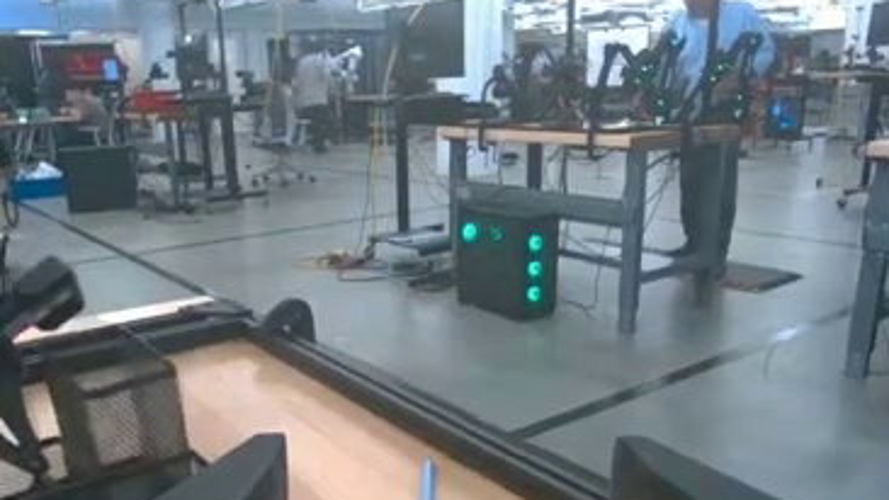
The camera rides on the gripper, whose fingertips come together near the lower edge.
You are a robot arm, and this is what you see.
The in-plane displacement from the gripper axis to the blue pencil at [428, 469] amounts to 17 millimeters to the right and 204 millimeters down.
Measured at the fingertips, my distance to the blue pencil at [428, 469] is 419 millimeters.
